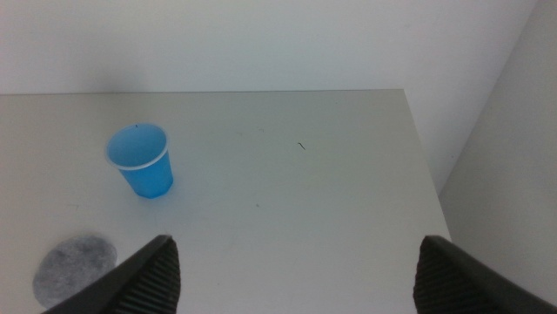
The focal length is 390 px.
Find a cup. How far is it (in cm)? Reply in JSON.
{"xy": [137, 144], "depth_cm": 49.3}
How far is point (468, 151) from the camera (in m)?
0.76
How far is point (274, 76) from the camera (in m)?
0.63
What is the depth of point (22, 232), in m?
0.48
